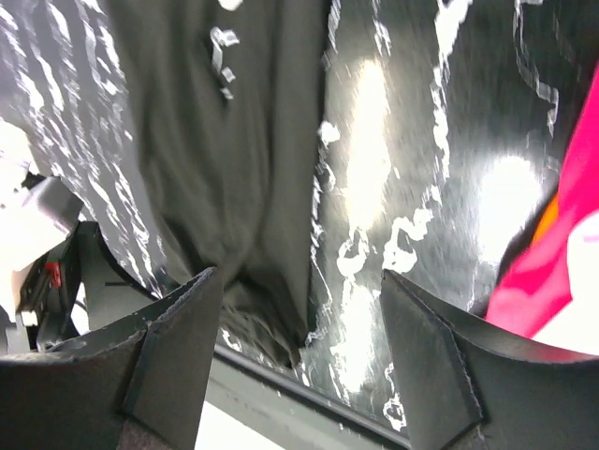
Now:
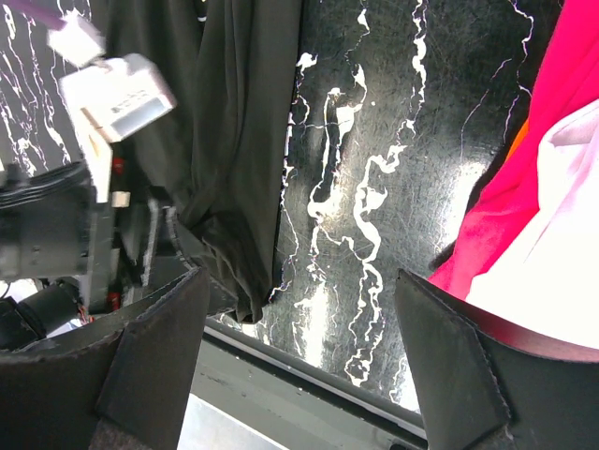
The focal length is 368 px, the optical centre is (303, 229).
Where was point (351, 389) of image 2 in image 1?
[390, 430]
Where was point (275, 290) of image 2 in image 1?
[311, 336]
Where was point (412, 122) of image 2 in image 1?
[437, 189]
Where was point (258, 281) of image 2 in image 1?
[294, 329]
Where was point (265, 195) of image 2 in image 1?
[295, 251]
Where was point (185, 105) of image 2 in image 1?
[215, 170]
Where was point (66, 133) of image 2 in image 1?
[109, 188]
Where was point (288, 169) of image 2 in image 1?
[318, 231]
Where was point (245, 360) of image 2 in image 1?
[286, 395]
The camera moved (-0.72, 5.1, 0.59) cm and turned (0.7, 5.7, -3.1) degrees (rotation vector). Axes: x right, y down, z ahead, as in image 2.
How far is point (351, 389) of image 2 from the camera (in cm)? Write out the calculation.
Same point in image 1: (390, 430)
Lens distortion: small
Without the rotation = (390, 430) rotated by (-0.7, -5.7, 3.1) degrees = (342, 436)
Disparity in y = 436 - 389 = 47 px
Pixels from centre = 436 - 229 = 207 px
Depth = (focal length · move down - pixels from centre · move ahead) / disparity = (368 · 5.1 - 207 · 0.59) / 47 = (1876.8 - 122.13) / 47 = 1754.67 / 47 = 37.3 cm
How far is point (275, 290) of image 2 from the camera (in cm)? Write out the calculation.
Same point in image 1: (311, 336)
Lens distortion: small
Without the rotation = (311, 336) rotated by (-0.7, -5.7, 3.1) degrees = (268, 341)
Disparity in y = 341 - 290 = 51 px
Pixels from centre = 341 - 229 = 112 px
Depth = (focal length · move down - pixels from centre · move ahead) / disparity = (368 · 5.1 - 112 · 0.59) / 51 = (1876.8 - 66.08) / 51 = 1810.72 / 51 = 35.5 cm
